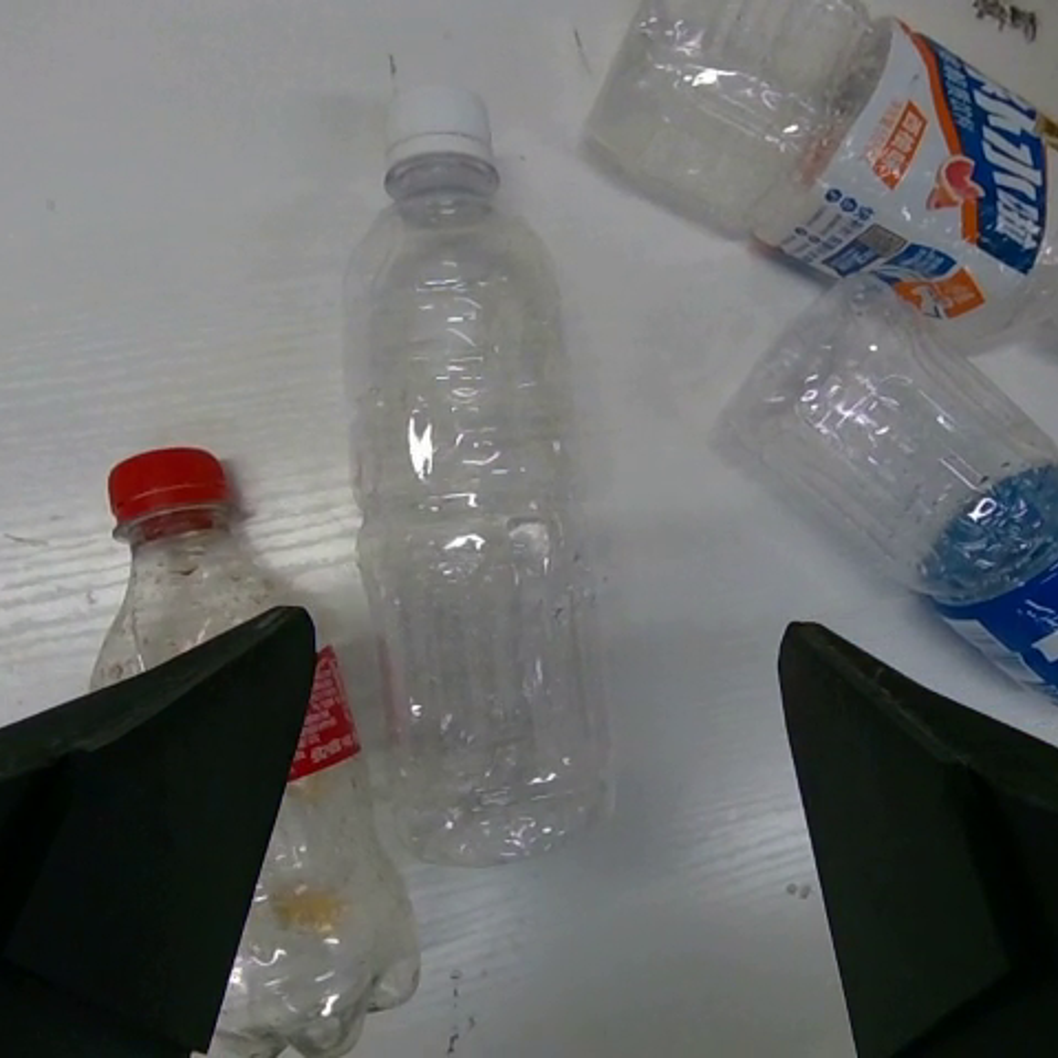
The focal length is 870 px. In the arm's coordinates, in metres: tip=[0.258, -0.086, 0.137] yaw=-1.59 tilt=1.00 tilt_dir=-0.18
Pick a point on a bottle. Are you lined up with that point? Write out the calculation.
Bottle: at (472, 563)
Spot straight below the gripper: (473, 628)
Error right in the picture ≈ 0.000 m
Error up in the picture ≈ 0.019 m
Picture right, in the arm's axes = (cos(yaw), sin(yaw)) = (cos(-1.59), sin(-1.59)) = (-0.019, -1.000)
Picture up, in the arm's axes = (-sin(yaw), cos(yaw)) = (1.000, -0.019)
Move = error right · picture right + error up · picture up = 0.000 · (-0.019, -1.000) + 0.019 · (1.000, -0.019) = (0.019, 0.000) m
Target = tip + move = (0.258, -0.086) + (0.019, 0.000) = (0.277, -0.086) m
Length of the move = √(0.019² + 0.000²) = 0.019 m
Lined up (within 0.02 m)? 0.019 < 0.02, so yes
